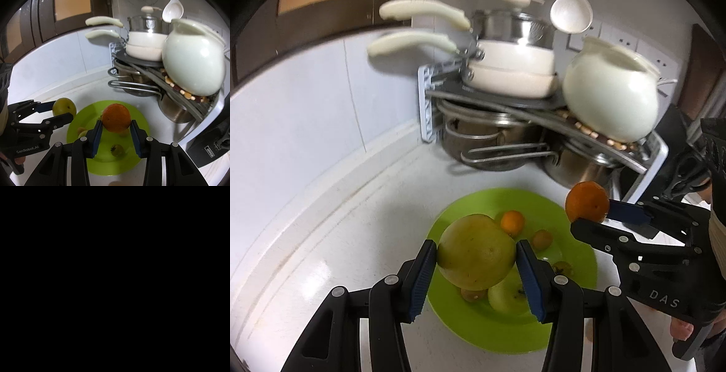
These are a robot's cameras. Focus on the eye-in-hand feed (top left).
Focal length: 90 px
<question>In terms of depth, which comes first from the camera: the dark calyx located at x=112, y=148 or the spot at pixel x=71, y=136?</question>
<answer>The dark calyx located at x=112, y=148 is closest.</answer>
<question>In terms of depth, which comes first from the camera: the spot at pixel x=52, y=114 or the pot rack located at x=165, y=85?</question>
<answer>The pot rack located at x=165, y=85 is closest.</answer>
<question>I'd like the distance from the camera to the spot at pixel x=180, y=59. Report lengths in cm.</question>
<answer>10.3 cm, roughly.</answer>
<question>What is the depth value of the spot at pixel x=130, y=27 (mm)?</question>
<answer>Depth: 215 mm.</answer>
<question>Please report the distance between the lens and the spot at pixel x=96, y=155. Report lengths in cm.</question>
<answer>The depth is 17.6 cm.</answer>
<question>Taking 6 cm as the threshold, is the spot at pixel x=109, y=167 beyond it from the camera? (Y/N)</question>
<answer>Y</answer>
